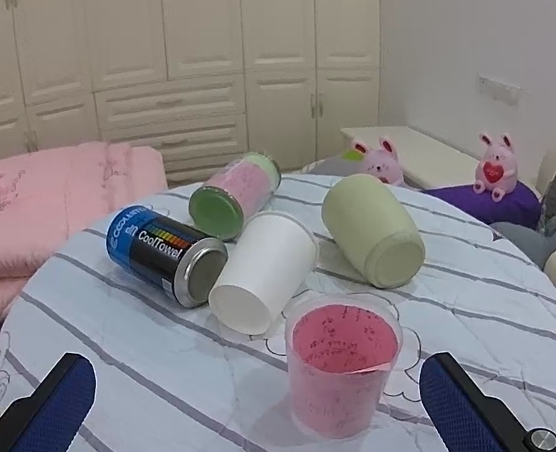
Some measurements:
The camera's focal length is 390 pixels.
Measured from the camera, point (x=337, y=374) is 0.6 feet away.
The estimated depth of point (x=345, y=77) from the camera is 6.8 feet.
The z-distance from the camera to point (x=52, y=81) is 5.5 feet.
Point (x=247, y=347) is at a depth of 0.9 feet.
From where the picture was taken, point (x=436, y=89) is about 5.4 feet away.
